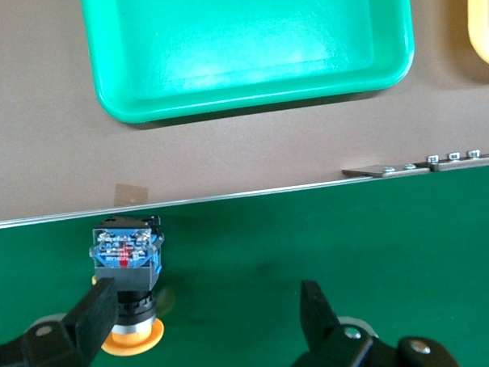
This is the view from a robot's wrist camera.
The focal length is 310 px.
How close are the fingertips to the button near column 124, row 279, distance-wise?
48 mm
